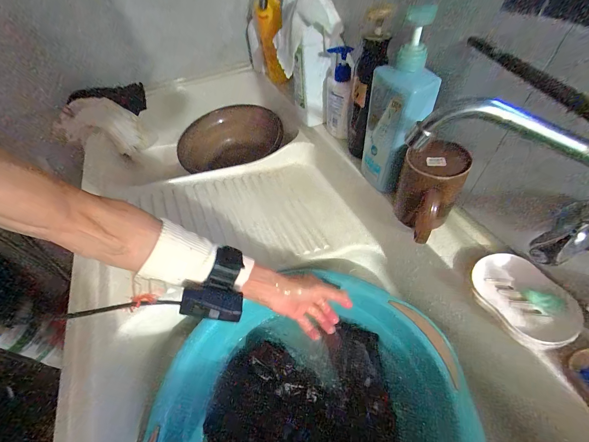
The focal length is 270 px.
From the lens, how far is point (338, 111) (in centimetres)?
55.1

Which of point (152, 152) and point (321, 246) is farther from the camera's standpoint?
point (152, 152)

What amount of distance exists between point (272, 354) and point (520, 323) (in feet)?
1.121

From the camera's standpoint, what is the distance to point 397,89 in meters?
0.400

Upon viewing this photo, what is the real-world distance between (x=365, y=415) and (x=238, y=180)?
51.2 centimetres

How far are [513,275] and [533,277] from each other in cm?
2.0

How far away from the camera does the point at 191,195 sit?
56.8 cm

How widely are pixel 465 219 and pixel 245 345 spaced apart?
1.318 feet

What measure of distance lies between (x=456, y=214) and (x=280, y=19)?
0.554 metres

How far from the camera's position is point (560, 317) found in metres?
0.308

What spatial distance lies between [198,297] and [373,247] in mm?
342

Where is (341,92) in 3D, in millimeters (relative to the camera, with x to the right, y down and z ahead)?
(90, -246, 510)

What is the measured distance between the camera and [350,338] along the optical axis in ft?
1.461

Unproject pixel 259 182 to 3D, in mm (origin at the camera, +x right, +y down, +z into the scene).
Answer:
(-86, -95, 655)

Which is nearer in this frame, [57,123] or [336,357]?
[336,357]

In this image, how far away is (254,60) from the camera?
826 mm

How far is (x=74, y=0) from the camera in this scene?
2.232ft

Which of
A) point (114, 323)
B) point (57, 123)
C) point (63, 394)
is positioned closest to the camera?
point (63, 394)

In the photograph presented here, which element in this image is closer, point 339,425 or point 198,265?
point 198,265

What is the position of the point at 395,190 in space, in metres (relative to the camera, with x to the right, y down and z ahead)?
(0.171, -0.051, 0.449)

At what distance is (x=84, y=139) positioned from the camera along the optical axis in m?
0.722

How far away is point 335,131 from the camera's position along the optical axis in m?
0.595

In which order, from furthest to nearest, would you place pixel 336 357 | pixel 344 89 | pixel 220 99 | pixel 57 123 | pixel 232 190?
pixel 220 99, pixel 57 123, pixel 232 190, pixel 344 89, pixel 336 357
